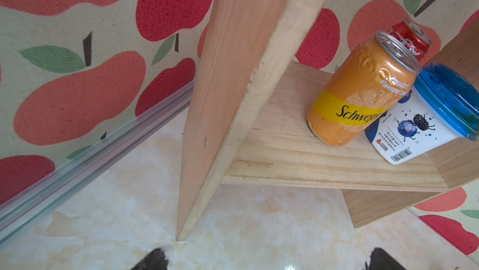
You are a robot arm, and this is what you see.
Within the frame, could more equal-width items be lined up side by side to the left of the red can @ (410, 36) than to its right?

yes

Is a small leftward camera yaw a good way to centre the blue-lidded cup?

no

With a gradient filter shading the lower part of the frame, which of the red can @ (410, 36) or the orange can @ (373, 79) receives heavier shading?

the orange can

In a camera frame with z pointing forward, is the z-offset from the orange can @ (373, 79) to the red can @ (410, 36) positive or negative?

positive

